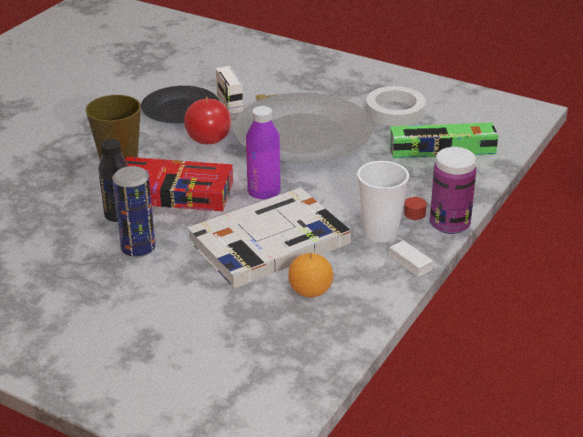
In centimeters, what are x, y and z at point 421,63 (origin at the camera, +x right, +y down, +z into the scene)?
(48.8, -58.4, 410.3)

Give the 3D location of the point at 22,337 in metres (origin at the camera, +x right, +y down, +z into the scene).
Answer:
(-0.369, 0.163, 1.495)

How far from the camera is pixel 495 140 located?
1864 mm

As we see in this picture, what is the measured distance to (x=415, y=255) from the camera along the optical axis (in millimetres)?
1611

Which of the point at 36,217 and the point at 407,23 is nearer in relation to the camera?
the point at 36,217

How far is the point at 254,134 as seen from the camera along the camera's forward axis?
1.713m

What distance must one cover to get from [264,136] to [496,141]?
0.423 meters

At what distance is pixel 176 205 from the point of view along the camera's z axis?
1.748 metres

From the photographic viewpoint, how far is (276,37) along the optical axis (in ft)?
7.436

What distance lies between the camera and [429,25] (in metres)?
4.380

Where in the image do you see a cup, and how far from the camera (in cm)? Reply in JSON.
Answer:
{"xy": [116, 128], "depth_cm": 179.0}

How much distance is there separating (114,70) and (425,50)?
2247 millimetres

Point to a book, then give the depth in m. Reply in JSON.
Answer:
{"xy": [268, 236], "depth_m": 1.645}

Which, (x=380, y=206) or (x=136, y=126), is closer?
(x=380, y=206)

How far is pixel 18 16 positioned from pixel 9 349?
10.628 feet

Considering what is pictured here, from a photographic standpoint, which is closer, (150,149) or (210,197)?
(210,197)

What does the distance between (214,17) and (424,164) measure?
274.6cm

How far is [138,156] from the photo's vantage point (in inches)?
73.63

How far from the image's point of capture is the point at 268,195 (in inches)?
69.59
